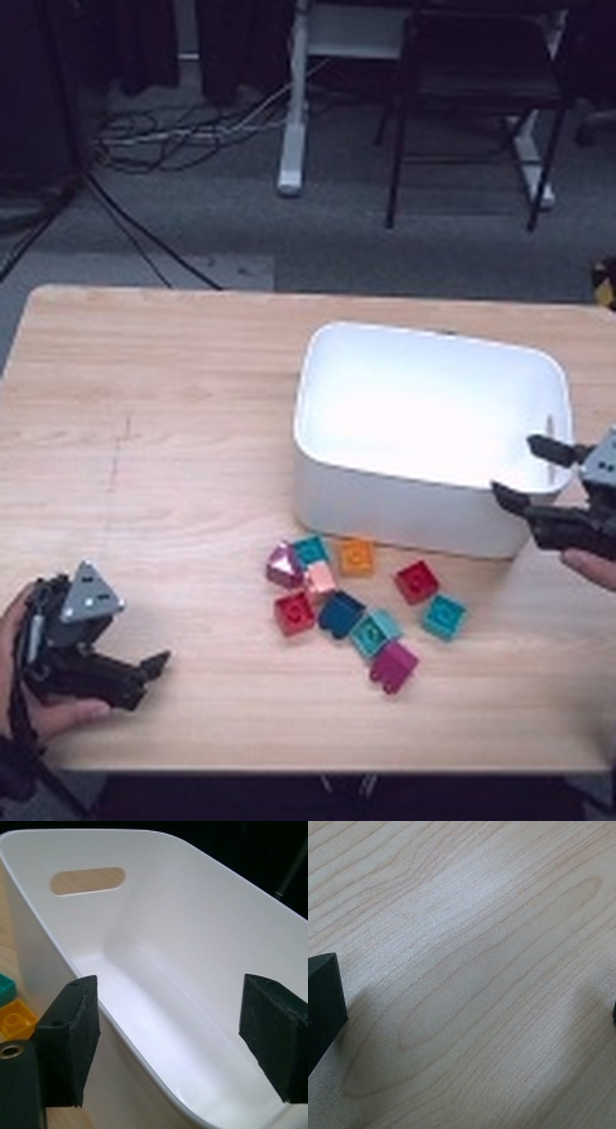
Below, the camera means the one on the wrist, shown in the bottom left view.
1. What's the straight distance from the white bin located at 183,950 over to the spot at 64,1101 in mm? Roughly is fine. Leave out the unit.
281
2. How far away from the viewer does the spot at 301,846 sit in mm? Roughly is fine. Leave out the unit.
1946
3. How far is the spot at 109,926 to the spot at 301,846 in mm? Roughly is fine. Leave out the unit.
2105
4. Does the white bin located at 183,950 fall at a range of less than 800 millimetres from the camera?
Yes
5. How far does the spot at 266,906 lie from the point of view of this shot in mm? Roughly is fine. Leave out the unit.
251
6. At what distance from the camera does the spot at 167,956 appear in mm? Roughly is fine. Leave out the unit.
354
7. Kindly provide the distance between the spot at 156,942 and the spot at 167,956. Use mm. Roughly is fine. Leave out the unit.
24
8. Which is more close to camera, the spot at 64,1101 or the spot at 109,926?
spot at 64,1101
